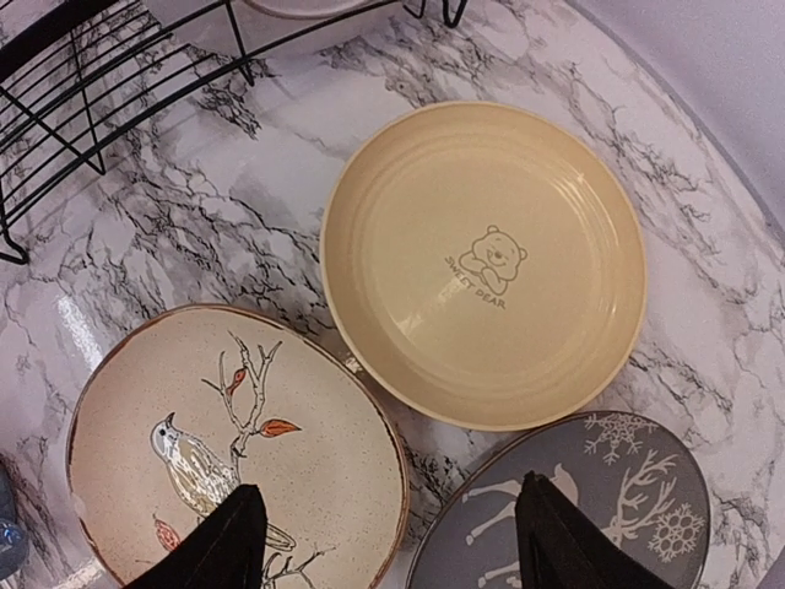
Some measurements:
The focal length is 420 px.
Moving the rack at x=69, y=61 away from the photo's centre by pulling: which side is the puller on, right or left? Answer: left
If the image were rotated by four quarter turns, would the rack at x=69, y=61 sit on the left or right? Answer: left
